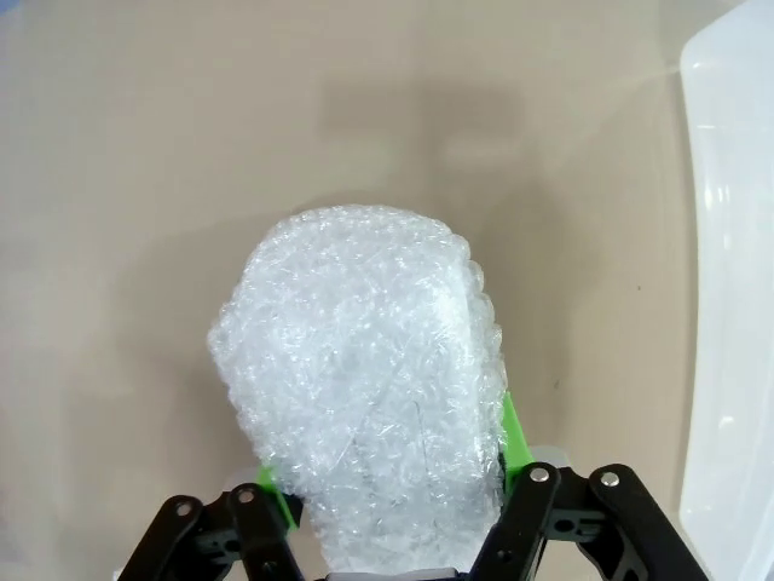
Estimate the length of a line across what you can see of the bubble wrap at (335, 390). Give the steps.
Actual size ≈ 7.2 cm
Edges: (229, 396), (504, 383)
Apparent size = √((504 - 229)² + (396 - 383)²) = 275 px
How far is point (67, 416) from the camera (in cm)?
17.6
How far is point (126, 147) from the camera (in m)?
0.152
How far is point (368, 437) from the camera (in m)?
0.101
